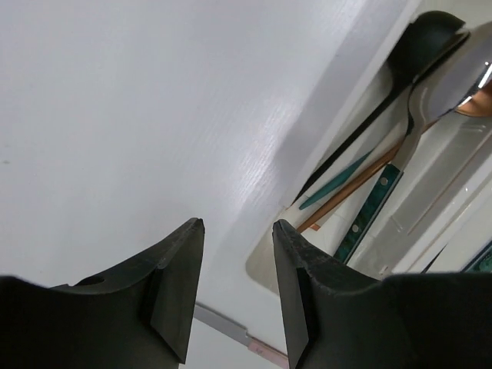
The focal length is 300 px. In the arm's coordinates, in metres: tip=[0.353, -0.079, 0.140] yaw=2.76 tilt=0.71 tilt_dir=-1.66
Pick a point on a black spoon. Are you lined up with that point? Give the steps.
Black spoon: at (426, 36)
Where the gripper would land if it went straight down: (275, 178)
Error right in the picture ≈ 0.098 m
Error up in the picture ≈ 0.100 m
Picture right, in the arm's axes = (cos(yaw), sin(yaw)) = (cos(2.76), sin(2.76)) = (-0.928, 0.372)
Picture up, in the arm's axes = (-sin(yaw), cos(yaw)) = (-0.372, -0.928)
Move = error right * picture right + error up * picture up = 0.098 * (-0.928, 0.372) + 0.100 * (-0.372, -0.928) = (-0.128, -0.056) m
New position = tip + move = (0.353, -0.079) + (-0.128, -0.056) = (0.225, -0.135) m
Distance to move = sqrt((-0.128)^2 + (-0.056)^2) = 0.140 m
Lined up (within 0.02 m)? 0.140 >= 0.02, so no
